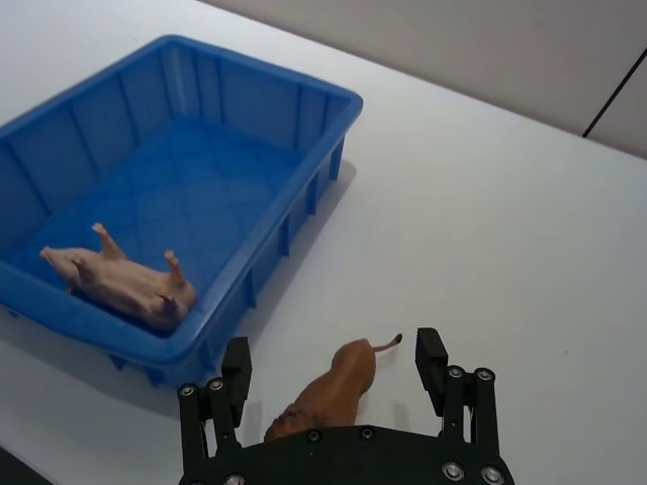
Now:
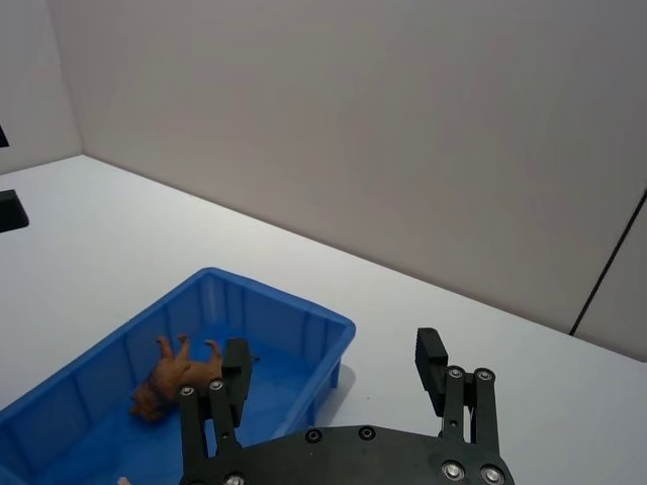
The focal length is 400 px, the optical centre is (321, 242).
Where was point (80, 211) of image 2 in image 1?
out of view
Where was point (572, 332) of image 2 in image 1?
[586, 134]
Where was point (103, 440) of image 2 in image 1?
[65, 229]
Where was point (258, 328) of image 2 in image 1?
[239, 116]
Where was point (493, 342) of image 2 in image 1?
[504, 141]
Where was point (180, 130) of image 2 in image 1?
out of view
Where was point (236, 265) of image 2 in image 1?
hidden
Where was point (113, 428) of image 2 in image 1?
[75, 218]
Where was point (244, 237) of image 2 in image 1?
[210, 28]
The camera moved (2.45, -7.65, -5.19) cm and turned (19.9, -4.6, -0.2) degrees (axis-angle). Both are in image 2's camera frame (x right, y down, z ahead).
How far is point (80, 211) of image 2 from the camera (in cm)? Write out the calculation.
Same point in image 1: out of view, so can't triangulate
Depth by eye ≈ 65.5 cm
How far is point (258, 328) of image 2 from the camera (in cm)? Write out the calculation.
Same point in image 1: (239, 116)
Lens distortion: small
With the camera's turn undone = (239, 116) rotated by (-19.9, 4.6, 0.2) degrees = (275, 259)
Parallax in y = 259 - 328 = -69 px
Pixels from centre = 259 - 242 = 17 px
Depth = (focal length × move down - pixels from centre × move ahead) / parallax = (400 × (-7.65) - 17 × (-5.19)) / (-69) = (-3060 - (-88.23)) / (-69) = -2971.77 / (-69) = 43.1 cm
